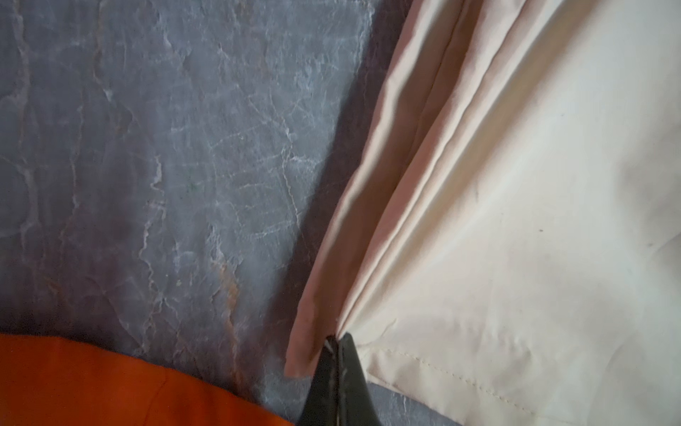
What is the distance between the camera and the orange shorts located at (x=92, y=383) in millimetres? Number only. 109
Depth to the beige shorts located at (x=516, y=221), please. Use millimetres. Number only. 105
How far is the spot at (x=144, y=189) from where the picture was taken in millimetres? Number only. 122
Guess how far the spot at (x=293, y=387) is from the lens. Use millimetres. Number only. 130
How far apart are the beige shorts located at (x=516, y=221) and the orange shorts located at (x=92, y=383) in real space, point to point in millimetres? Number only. 202
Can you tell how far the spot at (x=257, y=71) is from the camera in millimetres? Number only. 122
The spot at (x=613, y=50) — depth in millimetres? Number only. 99
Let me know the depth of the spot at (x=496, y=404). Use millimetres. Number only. 118
